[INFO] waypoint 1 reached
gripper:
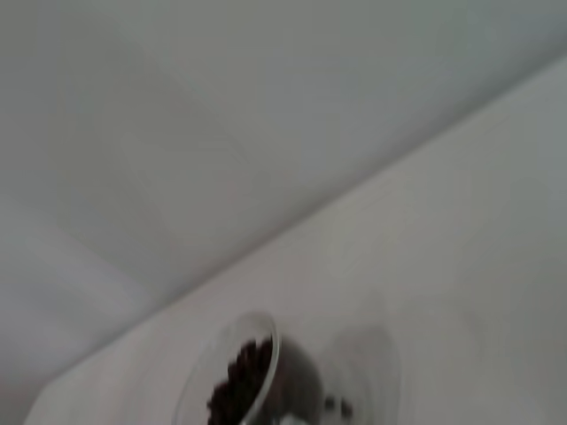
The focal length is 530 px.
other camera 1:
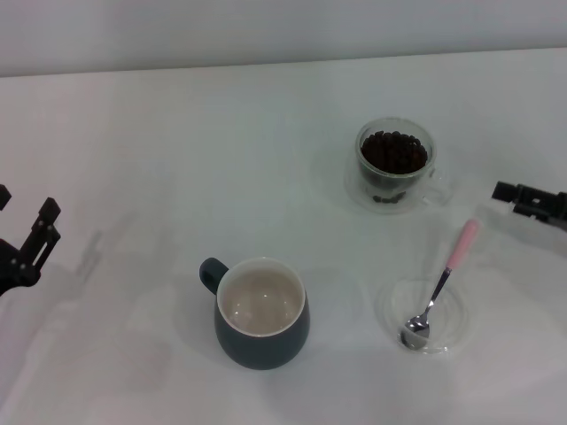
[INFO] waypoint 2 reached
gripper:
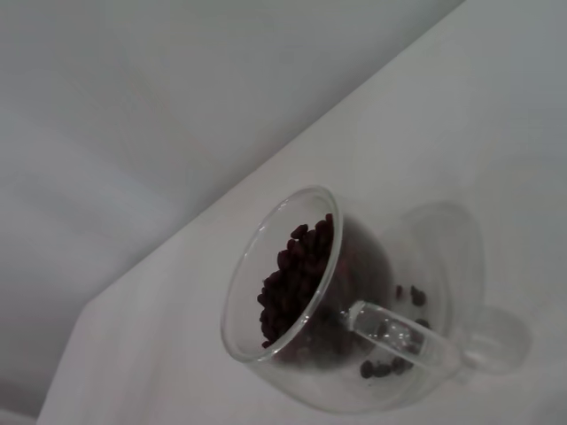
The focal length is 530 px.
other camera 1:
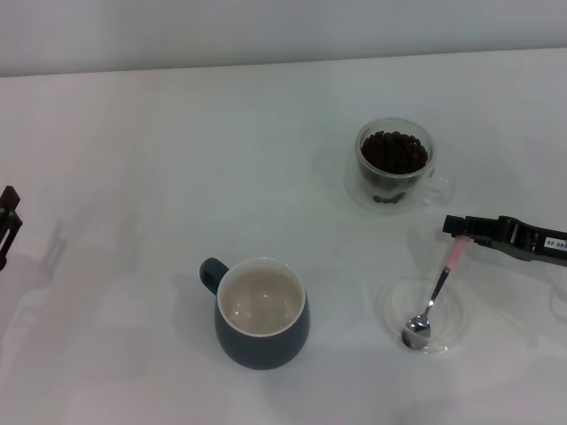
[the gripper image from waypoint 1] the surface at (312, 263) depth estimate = 0.442m.
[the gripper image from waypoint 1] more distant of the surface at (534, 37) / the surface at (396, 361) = The surface at (534, 37).
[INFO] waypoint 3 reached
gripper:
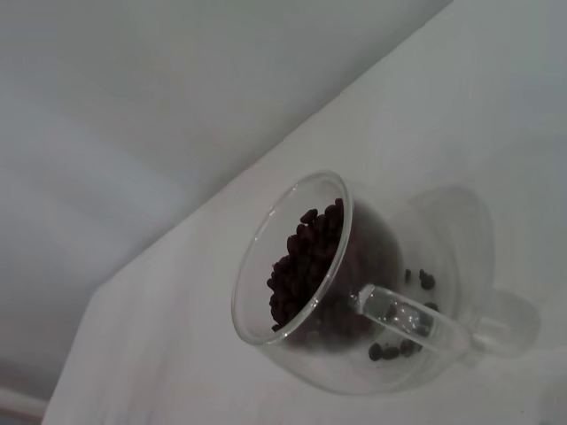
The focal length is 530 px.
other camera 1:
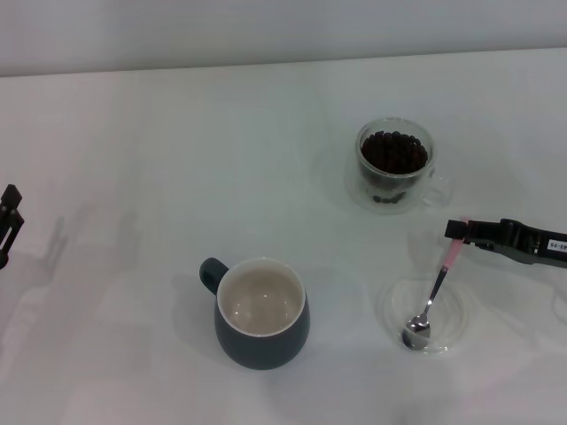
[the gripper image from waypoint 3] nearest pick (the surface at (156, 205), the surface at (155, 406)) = The surface at (155, 406).
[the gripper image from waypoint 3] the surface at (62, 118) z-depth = 0.547m.
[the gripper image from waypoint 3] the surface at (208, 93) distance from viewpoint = 0.504m.
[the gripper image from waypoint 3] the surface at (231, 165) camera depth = 0.583m.
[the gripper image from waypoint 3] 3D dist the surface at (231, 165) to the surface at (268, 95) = 0.112m.
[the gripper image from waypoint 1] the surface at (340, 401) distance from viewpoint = 0.310m.
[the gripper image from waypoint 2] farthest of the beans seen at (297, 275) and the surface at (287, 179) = The surface at (287, 179).
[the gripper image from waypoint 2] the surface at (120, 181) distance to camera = 0.597m.
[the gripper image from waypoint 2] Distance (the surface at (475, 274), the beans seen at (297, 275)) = 0.082m.
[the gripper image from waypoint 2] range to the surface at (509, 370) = 0.213m.
